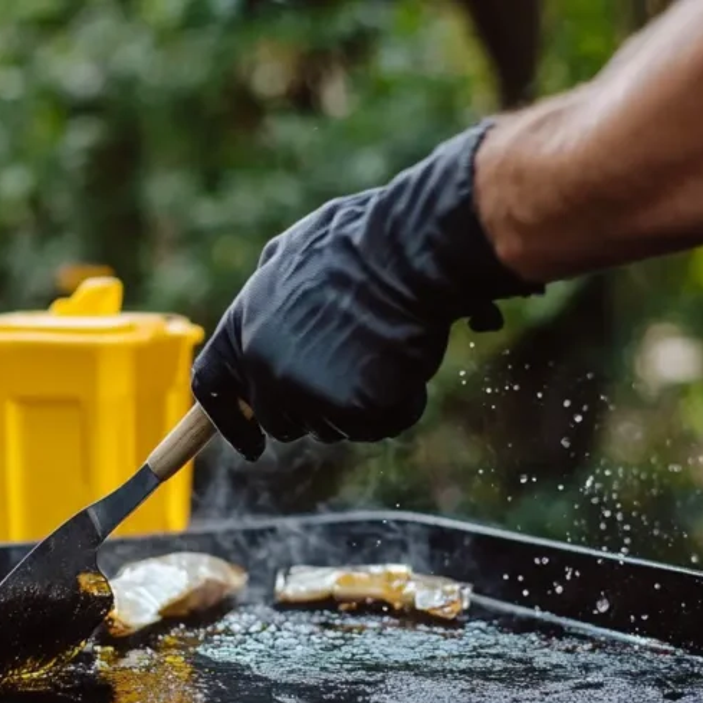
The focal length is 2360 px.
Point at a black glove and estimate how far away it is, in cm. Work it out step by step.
Pixel: (357, 309)
Endpoints: (223, 433), (486, 127)
Span in pixels = sqrt((486 - 223)^2 + (433 - 127)^2) = 403 px
Actual span: about 19.0 cm
Distance from the camera = focal length * actual span / span in pixels = 2360 * 19.0 / 403 = 111.3 cm
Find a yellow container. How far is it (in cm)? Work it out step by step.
Pixel: (76, 410)
Endpoints: (17, 539), (121, 286)
Span in pixels = sqrt((121 - 17)^2 + (539 - 286)^2) = 274 px
Actual span: about 17.3 cm
Distance from the camera = focal length * actual span / span in pixels = 2360 * 17.3 / 274 = 149.0 cm
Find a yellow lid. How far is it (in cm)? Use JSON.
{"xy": [84, 318], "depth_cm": 149.3}
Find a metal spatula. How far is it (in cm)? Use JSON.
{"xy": [52, 590], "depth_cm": 117.2}
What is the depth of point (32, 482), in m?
1.50
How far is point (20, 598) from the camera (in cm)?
115.3
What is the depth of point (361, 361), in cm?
111.0
